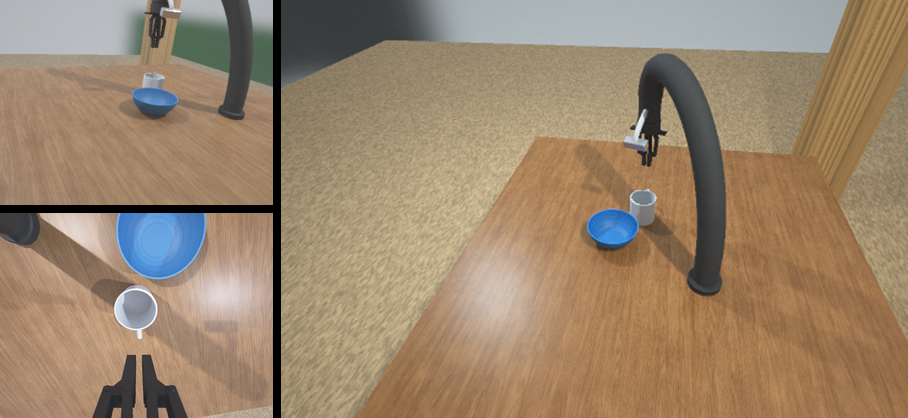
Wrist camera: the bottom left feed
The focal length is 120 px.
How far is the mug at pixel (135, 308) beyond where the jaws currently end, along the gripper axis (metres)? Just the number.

0.183

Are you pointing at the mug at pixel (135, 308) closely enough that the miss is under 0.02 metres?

yes

